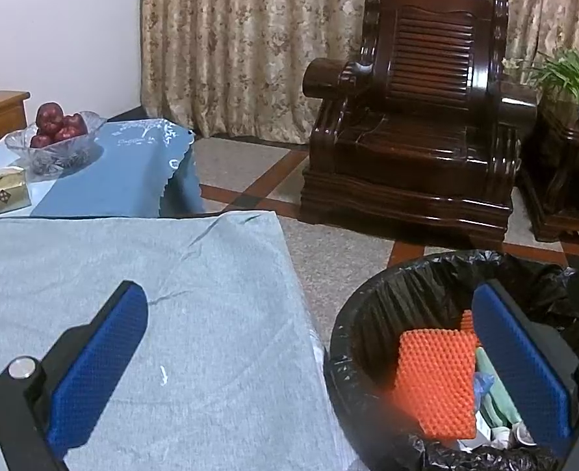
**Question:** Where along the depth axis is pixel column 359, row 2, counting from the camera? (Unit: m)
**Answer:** 1.80m

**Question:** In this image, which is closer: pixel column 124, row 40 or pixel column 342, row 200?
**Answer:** pixel column 342, row 200

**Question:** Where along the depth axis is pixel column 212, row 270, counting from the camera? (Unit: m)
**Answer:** 0.54m

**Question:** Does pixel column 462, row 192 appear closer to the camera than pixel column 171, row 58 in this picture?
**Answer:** yes

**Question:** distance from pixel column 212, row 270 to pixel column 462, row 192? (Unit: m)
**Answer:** 1.07m

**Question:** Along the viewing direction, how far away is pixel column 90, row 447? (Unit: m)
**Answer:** 0.30m

